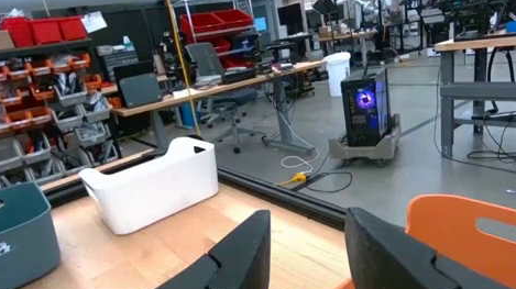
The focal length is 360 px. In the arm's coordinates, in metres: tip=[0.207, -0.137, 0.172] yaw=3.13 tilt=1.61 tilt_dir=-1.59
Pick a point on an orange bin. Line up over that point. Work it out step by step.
Orange bin: pixel (491, 253)
Going straight down, the gripper lands: below the picture
Gap right in the picture ≈ 0.147 m
Gap up in the picture ≈ 0.156 m
Picture right, in the arm's axes = (cos(yaw), sin(yaw)) = (cos(3.13), sin(3.13)) = (-1.000, 0.012)
Picture up, in the arm's axes = (-sin(yaw), cos(yaw)) = (-0.012, -1.000)
Move = gap right × picture right + gap up × picture up = 0.147 × (-1.000, 0.012) + 0.156 × (-0.012, -1.000) = (-0.149, -0.154) m
New position = tip + move = (0.207, -0.137) + (-0.149, -0.154) = (0.058, -0.291) m
Length of the move = √((-0.149)² + (-0.154)²) = 0.214 m
Lined up before moving (within 0.02 m)? 0.214 ≥ 0.02, so no
